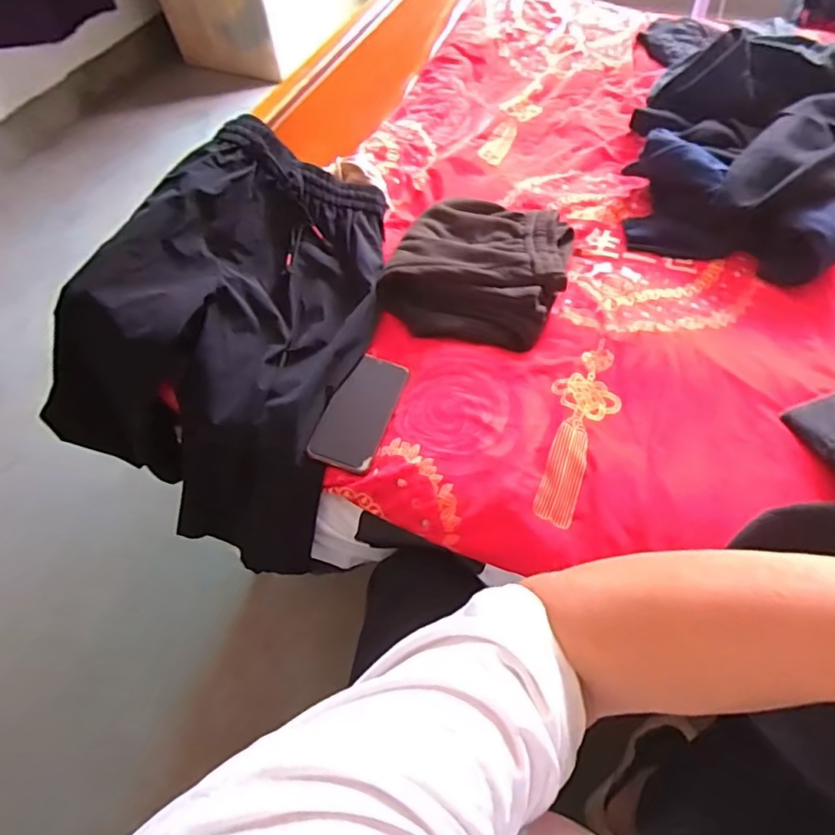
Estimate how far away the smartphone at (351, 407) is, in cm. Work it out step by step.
Edge pixels: (382, 359), (333, 467)
Real span across the line of sight ≈ 14.4 cm
Apparent span = √((382 - 333)² + (467 - 359)²) = 119 px
Focal length ≈ 580 px
Distance = focal length · real span / apparent span = 580 · 14.4 / 119 = 70.2 cm
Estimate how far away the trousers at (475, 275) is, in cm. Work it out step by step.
Edge pixels: (387, 261), (565, 289)
Real span across the line of sight ≈ 25.7 cm
Apparent span = √((565 - 387)² + (289 - 261)²) = 180 px
Distance = focal length · real span / apparent span = 580 · 25.7 / 180 = 82.8 cm
